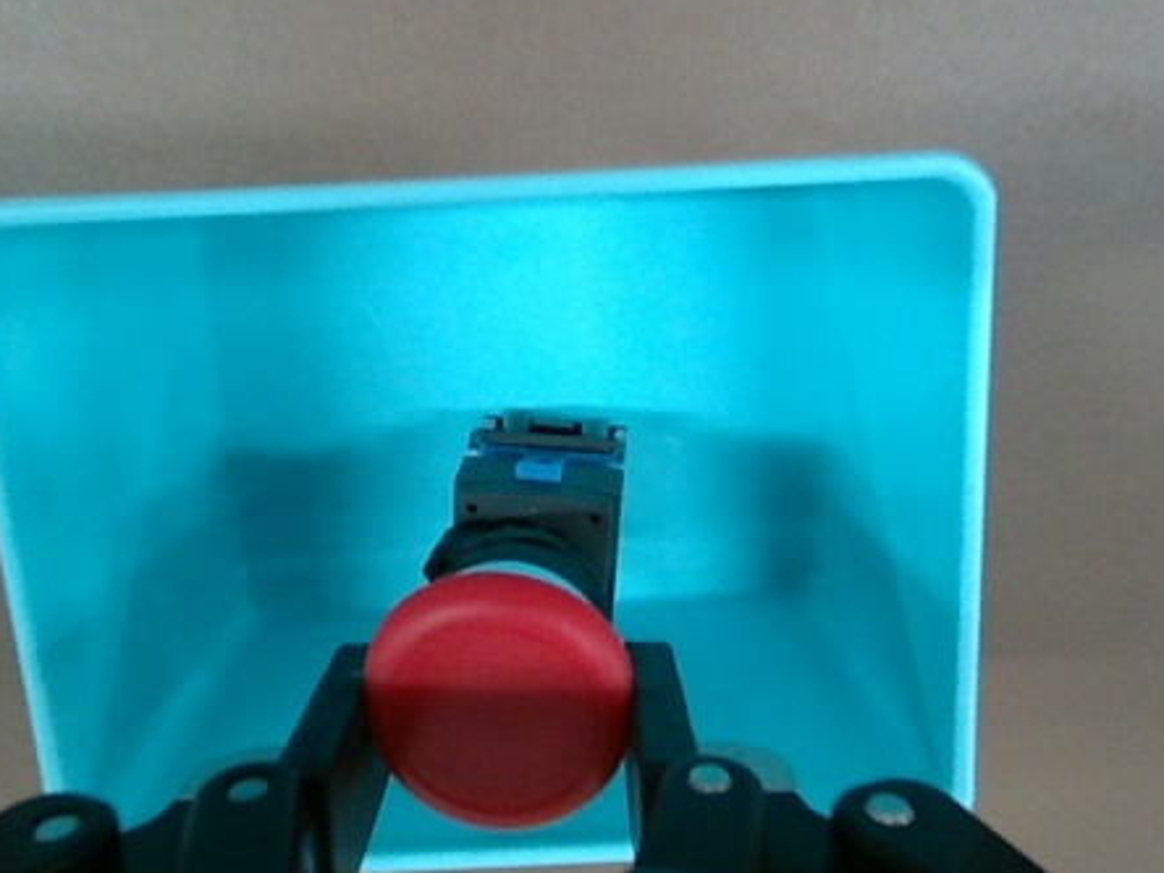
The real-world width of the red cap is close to 1.4 inches.
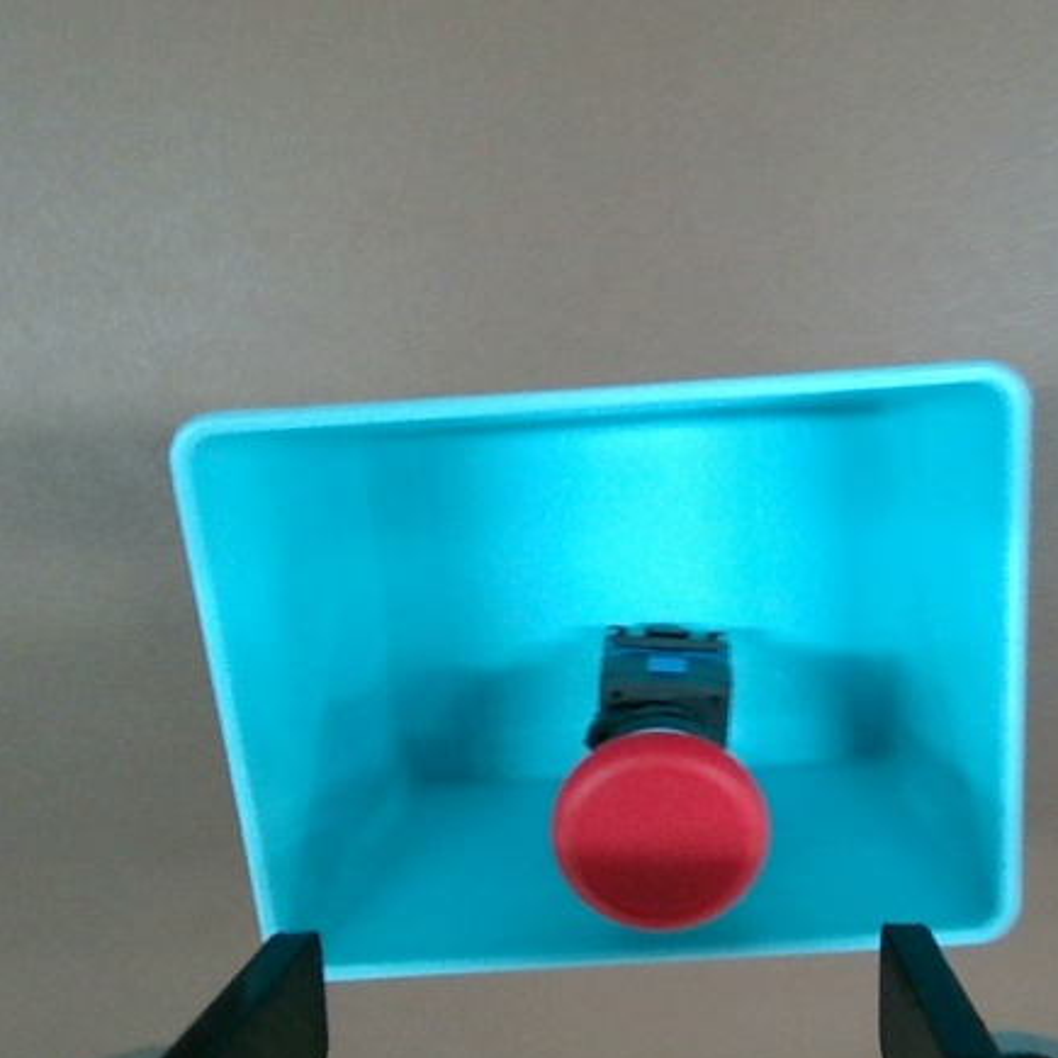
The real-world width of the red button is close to 1.5 inches.
